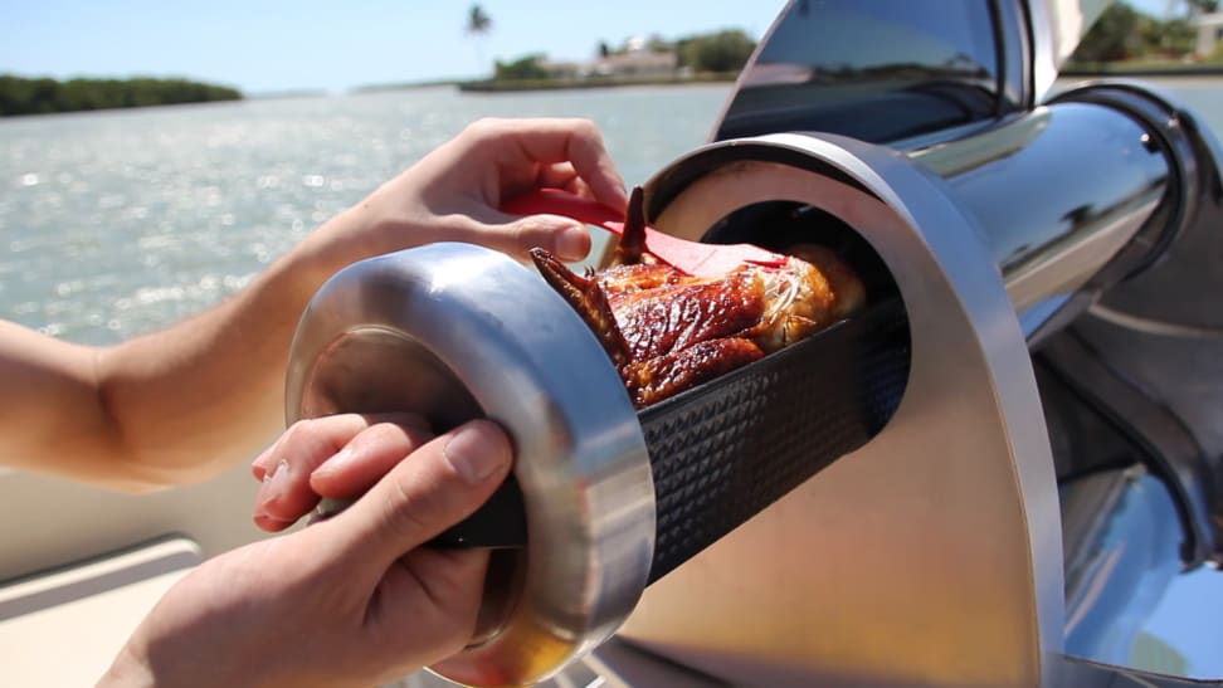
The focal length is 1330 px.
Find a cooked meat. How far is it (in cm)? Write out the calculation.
Position in the image: (700, 311)
Edges: (549, 283), (861, 303)
Size in the image = sqrt((861 - 549)^2 + (303 - 283)^2) = 313 px
Actual size: about 15.0 cm
Distance = focal length * actual size / size in the image = 1330 * 15.0 / 313 = 63.7 cm
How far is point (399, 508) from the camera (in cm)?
49.6
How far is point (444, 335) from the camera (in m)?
0.494
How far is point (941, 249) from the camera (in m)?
0.642
